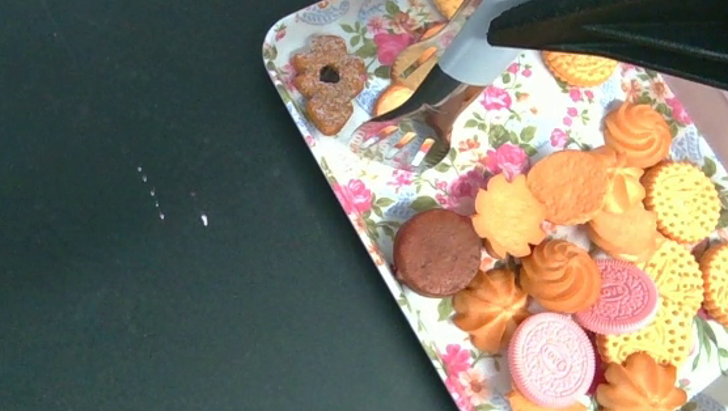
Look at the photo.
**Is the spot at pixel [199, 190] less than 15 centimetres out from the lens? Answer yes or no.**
No

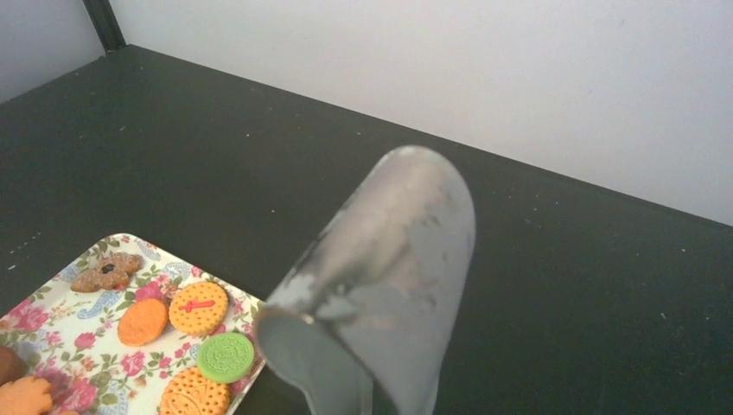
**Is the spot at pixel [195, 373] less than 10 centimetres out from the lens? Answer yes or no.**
No

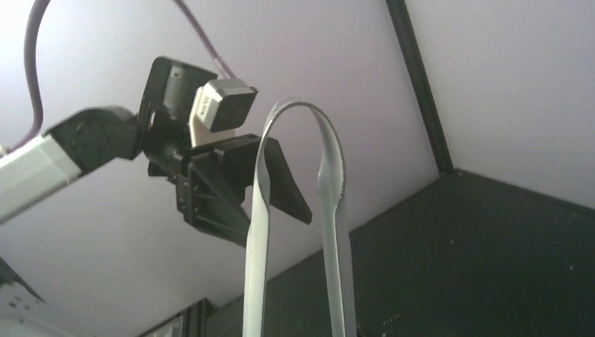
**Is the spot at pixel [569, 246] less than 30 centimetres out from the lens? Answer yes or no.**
No

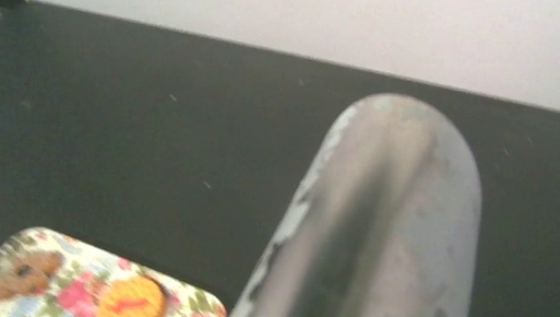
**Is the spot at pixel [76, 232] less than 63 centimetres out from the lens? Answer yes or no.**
Yes

